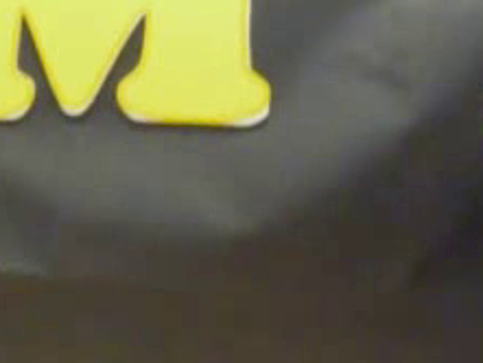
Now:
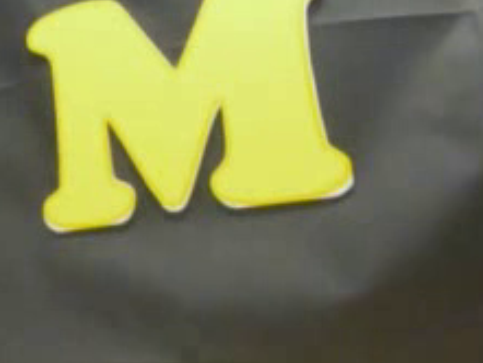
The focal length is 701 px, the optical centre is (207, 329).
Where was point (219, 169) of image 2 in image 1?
[129, 78]
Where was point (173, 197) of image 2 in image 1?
[74, 100]
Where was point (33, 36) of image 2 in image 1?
out of view
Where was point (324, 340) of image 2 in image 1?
[201, 276]
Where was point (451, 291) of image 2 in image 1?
[346, 246]
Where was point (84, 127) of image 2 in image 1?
out of view
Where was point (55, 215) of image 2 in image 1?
out of view
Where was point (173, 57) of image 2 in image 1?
out of view
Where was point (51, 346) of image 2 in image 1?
out of view
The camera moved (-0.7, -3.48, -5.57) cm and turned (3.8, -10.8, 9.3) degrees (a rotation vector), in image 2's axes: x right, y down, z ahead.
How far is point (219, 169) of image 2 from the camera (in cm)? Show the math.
Match in image 1: (129, 78)
Lens distortion: too large to triangulate
Depth by eye ≈ 74.8 cm
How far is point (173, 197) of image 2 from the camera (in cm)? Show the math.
Match in image 1: (74, 100)
Lens distortion: too large to triangulate
Depth by eye ≈ 76.8 cm
